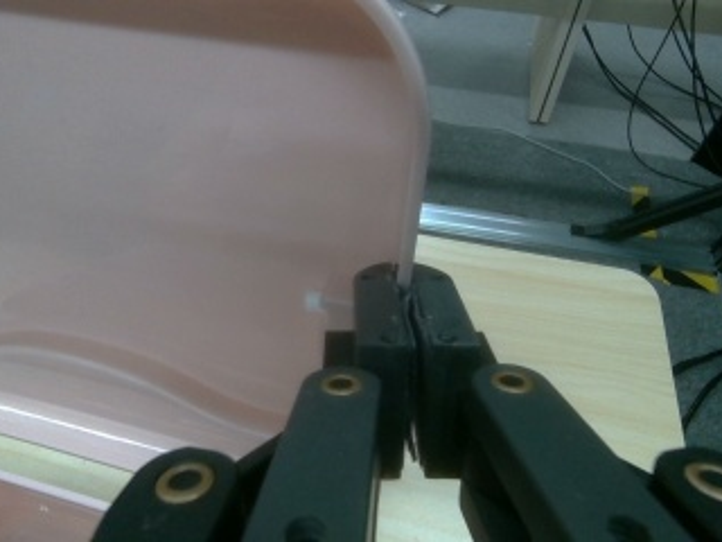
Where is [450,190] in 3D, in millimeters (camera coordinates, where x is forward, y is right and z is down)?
(1324, 239, -216)

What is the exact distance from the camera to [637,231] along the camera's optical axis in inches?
45.62

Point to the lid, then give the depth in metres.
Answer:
(159, 170), 0.169 metres

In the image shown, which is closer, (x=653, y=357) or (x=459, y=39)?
(x=653, y=357)

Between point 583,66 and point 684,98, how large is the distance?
0.333 m

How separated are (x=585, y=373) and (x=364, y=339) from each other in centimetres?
30.4

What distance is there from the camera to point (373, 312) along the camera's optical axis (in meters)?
0.088

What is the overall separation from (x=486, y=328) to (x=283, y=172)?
0.240 metres

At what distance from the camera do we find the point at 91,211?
0.179 m

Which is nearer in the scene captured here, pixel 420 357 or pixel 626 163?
pixel 420 357

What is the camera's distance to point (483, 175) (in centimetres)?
136.4

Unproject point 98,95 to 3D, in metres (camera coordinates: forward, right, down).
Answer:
(0.164, -0.089, -0.059)

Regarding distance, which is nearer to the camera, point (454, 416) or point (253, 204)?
point (454, 416)

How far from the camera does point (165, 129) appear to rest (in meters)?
0.164

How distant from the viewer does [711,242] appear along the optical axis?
1.214m

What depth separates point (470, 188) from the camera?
1329mm

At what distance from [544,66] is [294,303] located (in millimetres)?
1532

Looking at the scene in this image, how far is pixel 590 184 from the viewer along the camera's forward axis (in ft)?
4.399
